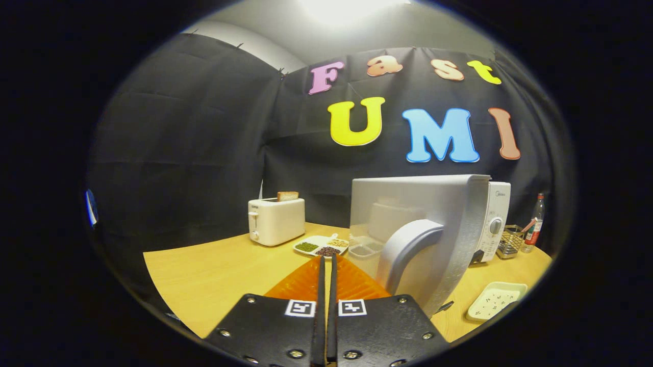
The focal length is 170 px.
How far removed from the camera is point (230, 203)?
813 mm

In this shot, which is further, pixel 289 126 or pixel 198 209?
pixel 289 126

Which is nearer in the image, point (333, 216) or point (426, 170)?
point (426, 170)

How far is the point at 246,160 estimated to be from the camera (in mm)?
892

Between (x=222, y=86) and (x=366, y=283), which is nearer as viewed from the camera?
(x=366, y=283)

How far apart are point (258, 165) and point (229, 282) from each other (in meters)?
0.85

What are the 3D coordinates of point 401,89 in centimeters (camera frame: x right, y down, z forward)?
(36.6, -59.8, 65.5)

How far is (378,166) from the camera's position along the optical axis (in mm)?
718

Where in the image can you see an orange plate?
(306, 285)

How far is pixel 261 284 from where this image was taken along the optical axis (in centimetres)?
27.5

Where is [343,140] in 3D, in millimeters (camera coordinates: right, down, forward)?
(63, -279, 792)

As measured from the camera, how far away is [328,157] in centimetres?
82.6

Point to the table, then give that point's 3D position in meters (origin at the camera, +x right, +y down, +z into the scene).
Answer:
(214,275), at (-0.268, 0.226, 0.264)

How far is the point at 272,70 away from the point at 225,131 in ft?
2.58

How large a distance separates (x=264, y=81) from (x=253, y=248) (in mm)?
1252

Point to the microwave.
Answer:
[490, 218]

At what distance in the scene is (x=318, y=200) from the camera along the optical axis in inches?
33.39

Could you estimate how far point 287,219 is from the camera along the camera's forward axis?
0.55m

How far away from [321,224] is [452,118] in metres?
0.88

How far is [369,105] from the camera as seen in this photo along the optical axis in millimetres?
736
